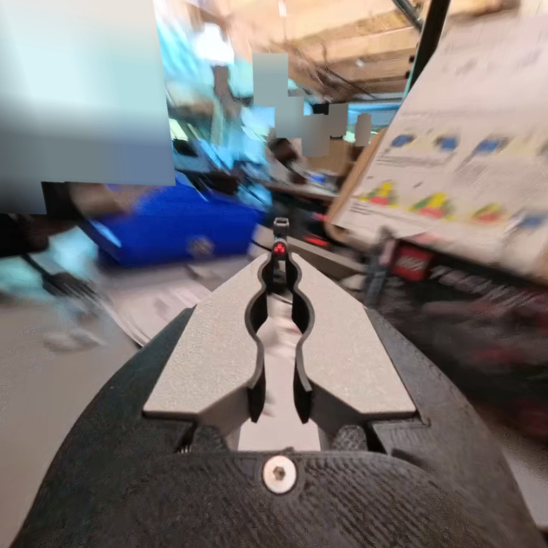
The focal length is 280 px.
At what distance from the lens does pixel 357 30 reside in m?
5.073

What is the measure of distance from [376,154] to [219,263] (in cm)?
35.0

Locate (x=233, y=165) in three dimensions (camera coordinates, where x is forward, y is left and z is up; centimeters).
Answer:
(432.6, 62.5, 165.6)

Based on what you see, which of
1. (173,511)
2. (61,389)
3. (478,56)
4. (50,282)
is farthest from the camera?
(478,56)

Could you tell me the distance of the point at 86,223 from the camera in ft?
1.038

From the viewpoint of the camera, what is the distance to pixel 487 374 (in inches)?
10.02

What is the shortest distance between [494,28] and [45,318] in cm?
77.8

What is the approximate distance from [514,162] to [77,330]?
566mm

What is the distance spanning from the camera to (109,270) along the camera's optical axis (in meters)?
0.433

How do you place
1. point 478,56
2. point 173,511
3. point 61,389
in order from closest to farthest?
point 173,511 < point 61,389 < point 478,56

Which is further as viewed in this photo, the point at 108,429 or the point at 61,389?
the point at 61,389

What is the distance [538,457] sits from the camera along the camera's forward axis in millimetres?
229

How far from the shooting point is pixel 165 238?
46.1 centimetres

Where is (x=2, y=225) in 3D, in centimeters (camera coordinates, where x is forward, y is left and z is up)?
(31.9, 30.2, 5.3)

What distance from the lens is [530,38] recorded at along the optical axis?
16.68 inches

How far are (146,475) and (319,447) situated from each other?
0.623 feet

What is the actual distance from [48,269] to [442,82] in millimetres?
688

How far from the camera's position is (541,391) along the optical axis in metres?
0.229

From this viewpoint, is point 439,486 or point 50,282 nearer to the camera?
point 439,486

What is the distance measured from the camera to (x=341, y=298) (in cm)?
9.9

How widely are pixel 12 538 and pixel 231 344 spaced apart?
0.164 metres

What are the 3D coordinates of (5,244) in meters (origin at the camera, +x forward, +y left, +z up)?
(0.331, 0.311, 0.033)

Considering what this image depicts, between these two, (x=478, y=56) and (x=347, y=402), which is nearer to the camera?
(x=347, y=402)
